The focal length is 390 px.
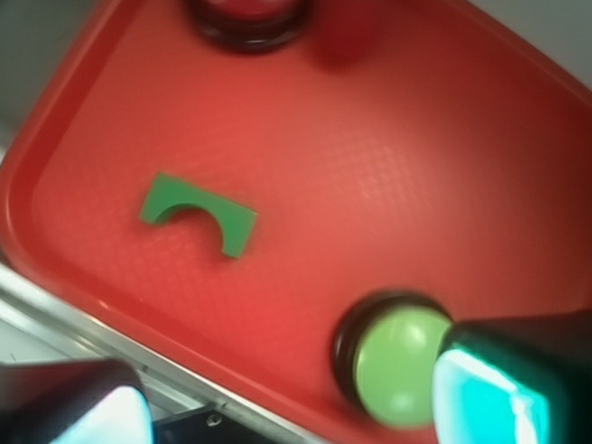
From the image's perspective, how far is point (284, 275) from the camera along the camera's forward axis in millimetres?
246

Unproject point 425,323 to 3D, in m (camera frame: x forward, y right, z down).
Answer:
(0.223, 0.077, 0.059)

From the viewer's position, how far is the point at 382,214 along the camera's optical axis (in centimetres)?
25.7

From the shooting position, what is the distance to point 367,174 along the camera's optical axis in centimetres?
25.8

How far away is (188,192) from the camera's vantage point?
21.7 cm

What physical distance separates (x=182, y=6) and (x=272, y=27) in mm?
63

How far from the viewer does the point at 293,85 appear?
25.6 cm

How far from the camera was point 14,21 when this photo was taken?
0.25 meters

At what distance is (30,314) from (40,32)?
18.6 centimetres

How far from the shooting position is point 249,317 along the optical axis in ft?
0.79

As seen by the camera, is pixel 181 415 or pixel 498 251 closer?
pixel 181 415

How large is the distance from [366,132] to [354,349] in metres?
0.14

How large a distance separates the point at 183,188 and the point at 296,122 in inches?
3.41

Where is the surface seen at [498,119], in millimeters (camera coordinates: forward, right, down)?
(274, 145, -74)

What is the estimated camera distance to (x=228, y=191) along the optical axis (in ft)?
0.81

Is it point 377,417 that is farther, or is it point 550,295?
point 550,295

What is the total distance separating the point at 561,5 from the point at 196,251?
280 millimetres

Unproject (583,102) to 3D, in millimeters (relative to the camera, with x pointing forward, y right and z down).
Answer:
(275, 214, -90)

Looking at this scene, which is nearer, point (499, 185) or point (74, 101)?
point (74, 101)

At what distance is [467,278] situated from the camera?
0.859ft

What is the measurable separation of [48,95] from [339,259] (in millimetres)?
204
